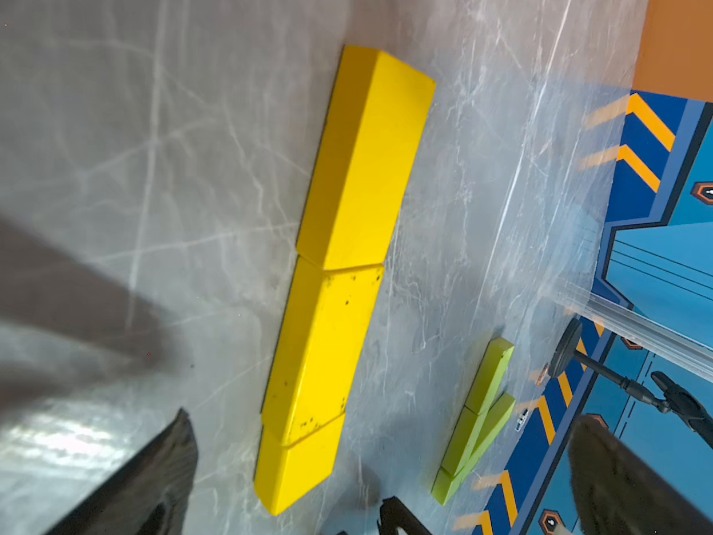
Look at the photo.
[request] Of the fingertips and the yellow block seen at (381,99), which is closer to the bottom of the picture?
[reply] the fingertips
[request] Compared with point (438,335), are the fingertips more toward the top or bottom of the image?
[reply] bottom
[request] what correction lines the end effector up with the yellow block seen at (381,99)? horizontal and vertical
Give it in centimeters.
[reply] 0.1 to the left, 6.8 up
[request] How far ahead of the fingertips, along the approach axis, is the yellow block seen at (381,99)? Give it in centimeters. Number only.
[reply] 4.7
